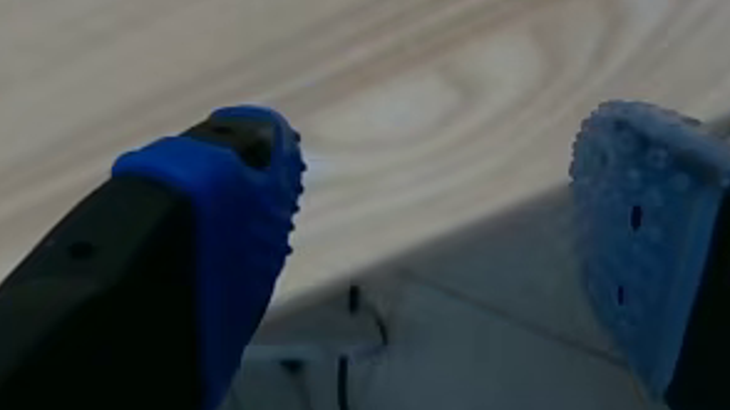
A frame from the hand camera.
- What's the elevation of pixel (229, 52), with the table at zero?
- 0.000 m.
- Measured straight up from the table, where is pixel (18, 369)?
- 0.140 m.
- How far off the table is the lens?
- 0.210 m.
